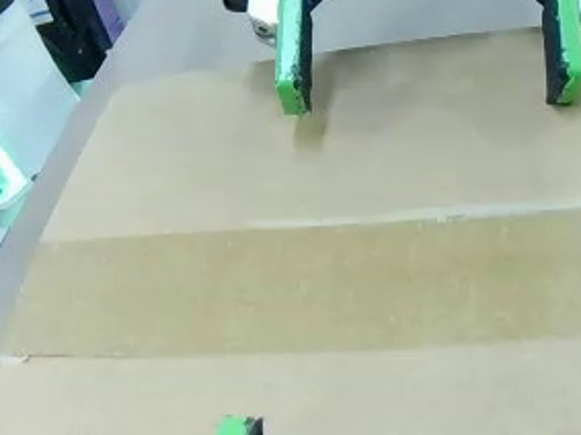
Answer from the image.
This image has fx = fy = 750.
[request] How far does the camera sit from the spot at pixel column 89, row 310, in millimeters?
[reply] 222 millimeters or so.
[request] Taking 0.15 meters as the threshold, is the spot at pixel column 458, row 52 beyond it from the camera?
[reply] yes
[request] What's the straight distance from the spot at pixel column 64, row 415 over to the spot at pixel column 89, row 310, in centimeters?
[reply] I'd say 3.8 centimeters.
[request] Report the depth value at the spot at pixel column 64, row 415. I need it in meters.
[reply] It's 0.194 meters away.
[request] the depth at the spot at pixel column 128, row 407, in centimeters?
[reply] Estimated at 19.0 centimeters.
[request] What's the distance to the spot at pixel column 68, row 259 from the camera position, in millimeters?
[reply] That's 243 millimeters.
